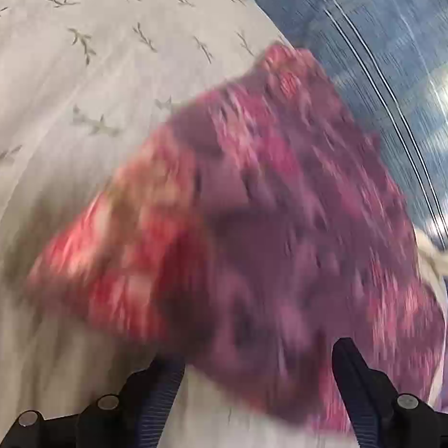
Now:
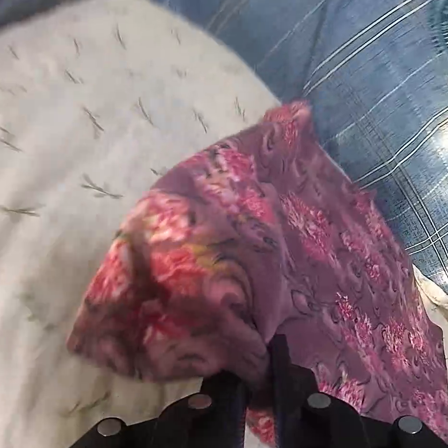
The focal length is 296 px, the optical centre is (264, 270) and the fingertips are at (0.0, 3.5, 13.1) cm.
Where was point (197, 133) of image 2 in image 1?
[201, 62]
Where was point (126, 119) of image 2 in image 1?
[122, 42]
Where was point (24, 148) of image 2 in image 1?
out of view
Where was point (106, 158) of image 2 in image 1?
[101, 87]
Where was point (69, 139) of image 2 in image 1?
[55, 65]
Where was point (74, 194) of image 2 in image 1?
[61, 133]
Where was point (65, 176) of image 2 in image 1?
[49, 111]
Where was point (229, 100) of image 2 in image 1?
[233, 30]
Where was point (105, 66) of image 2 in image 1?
out of view
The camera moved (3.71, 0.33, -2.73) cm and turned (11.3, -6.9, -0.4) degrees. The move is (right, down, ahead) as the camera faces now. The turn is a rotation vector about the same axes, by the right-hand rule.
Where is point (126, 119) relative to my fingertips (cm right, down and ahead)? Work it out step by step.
Match in image 1: (122, 42)
Lens distortion: too large to triangulate
Estimated depth ≈ 19.4 cm
Right of the camera ≈ -11.0 cm
Down from the camera ≈ -12.0 cm
From the fingertips = (right, down, depth) - fingertips = (-11.0, -12.0, 19.4) - (0.0, 3.5, 13.1) = (-11.0, -15.5, 6.3) cm
Between the fingers? no
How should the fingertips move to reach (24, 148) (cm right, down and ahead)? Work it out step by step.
Match in image 1: out of view, so can't triangulate
Estimated depth ≈ 13.1 cm
Right of the camera ≈ -15.5 cm
Down from the camera ≈ -7.8 cm
From the fingertips = (right, down, depth) - fingertips = (-15.5, -7.8, 13.1) - (0.0, 3.5, 13.1) = (-15.5, -11.3, 0.0) cm
Between the fingers? no
